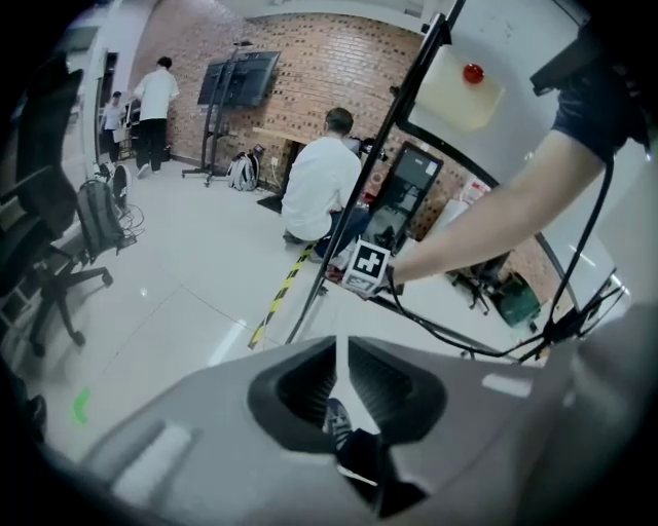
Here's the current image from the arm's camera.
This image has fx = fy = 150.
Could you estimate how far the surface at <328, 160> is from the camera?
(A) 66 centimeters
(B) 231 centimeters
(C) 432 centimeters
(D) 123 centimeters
A
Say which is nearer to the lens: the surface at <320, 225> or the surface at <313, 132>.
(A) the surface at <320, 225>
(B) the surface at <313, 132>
A
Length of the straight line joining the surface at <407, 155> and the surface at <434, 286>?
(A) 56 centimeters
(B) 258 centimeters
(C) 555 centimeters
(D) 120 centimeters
D
